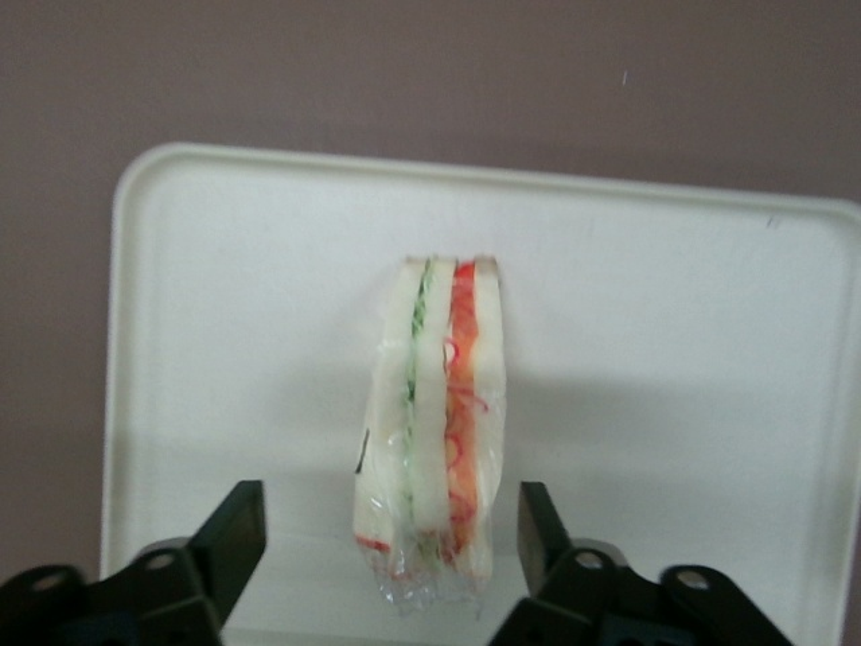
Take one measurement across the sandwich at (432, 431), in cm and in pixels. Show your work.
Physical size ≈ 5.4 cm
Endpoints: (363, 424), (504, 439)
Size in pixels = √((504 − 363)² + (439 − 424)²) = 142 px
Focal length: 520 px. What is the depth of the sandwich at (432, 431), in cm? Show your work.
Distance = focal length × physical size / size in pixels = 520 × 5.4 / 142 = 19.8 cm
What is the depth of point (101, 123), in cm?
25.4
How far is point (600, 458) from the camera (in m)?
0.262
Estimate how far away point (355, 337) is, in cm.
25.9
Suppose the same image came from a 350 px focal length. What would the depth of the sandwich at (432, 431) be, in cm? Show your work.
Distance = focal length × physical size / size in pixels = 350 × 5.4 / 142 = 13.3 cm
